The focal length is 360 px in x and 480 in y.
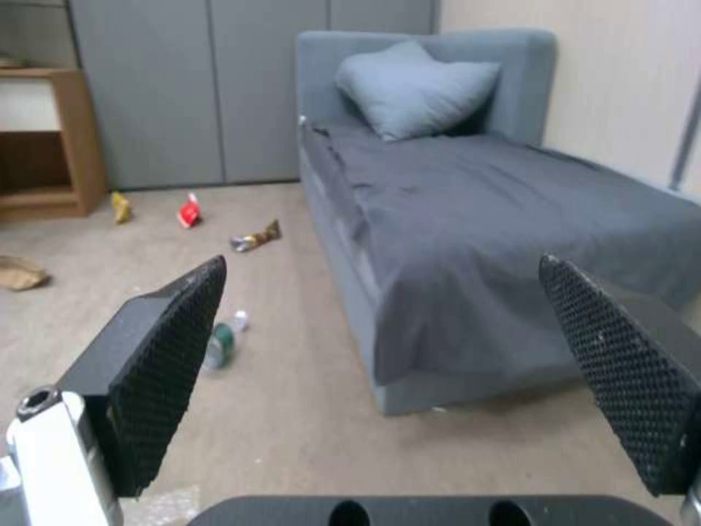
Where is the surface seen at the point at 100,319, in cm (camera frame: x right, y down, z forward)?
(-65.8, 10.8, 93.1)

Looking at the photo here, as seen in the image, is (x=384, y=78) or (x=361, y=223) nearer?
(x=361, y=223)

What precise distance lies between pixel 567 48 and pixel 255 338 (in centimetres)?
113.3

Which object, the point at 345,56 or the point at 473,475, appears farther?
the point at 345,56

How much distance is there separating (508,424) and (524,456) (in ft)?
0.187

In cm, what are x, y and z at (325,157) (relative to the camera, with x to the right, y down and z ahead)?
(-7.5, -22.7, 101.5)

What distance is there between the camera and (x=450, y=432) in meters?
0.620

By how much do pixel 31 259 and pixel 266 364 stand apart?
38.85 inches

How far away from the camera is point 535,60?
1114mm

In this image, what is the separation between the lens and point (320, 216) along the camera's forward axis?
1200 mm

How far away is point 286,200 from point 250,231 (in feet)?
1.323

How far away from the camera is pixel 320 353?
0.807 metres

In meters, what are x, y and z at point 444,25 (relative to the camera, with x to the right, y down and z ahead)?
(0.481, -0.931, 1.853)

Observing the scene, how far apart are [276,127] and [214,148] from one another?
13.40 inches

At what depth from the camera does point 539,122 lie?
1183mm

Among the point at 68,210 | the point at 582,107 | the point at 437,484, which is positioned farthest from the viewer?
the point at 68,210

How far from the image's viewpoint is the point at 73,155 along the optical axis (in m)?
1.463

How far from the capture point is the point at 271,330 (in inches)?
34.60

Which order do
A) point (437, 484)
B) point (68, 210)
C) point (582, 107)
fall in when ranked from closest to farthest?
point (437, 484) → point (582, 107) → point (68, 210)

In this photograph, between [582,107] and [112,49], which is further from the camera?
[112,49]

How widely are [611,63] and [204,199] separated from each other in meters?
1.632

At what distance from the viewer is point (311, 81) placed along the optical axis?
1754 millimetres

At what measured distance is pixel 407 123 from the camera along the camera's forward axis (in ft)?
3.813
